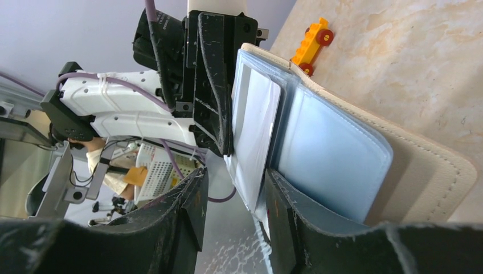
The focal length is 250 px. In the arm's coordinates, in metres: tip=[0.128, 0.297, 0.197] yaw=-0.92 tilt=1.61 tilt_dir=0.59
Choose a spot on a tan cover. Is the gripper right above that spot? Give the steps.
Tan cover: at (432, 176)
Going straight down, the gripper lands at: (253, 179)
Offset right in the image ≈ 0.083 m
Offset up in the image ≈ -0.047 m
Image right, in the arm's axes = (cos(yaw), sin(yaw)) = (cos(-0.92), sin(-0.92)) = (0.606, -0.796)
Image up, in the arm's axes = (-sin(yaw), cos(yaw)) = (0.796, 0.606)
Move = offset right · image right + offset up · image up = 0.083 · (0.606, -0.796) + (-0.047) · (0.796, 0.606) = (0.013, -0.095) m
New position = tip + move = (0.128, 0.297) + (0.013, -0.095) = (0.141, 0.202) m
Length of the move = √(0.013² + (-0.095)²) = 0.096 m
Lined up (within 0.02 m)? 0.096 ≥ 0.02, so no
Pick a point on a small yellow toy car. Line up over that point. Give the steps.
Small yellow toy car: at (319, 35)
Going straight down, the gripper lands at: (253, 179)
Offset right in the image ≈ 0.021 m
Offset up in the image ≈ 0.335 m
Image right, in the arm's axes = (cos(yaw), sin(yaw)) = (cos(-0.92), sin(-0.92)) = (0.606, -0.796)
Image up, in the arm's axes = (-sin(yaw), cos(yaw)) = (0.796, 0.606)
Move = offset right · image right + offset up · image up = 0.021 · (0.606, -0.796) + 0.335 · (0.796, 0.606) = (0.279, 0.186) m
New position = tip + move = (0.128, 0.297) + (0.279, 0.186) = (0.407, 0.483) m
Length of the move = √(0.279² + 0.186²) = 0.335 m
Lined up before the move (within 0.02 m)? 0.335 ≥ 0.02, so no
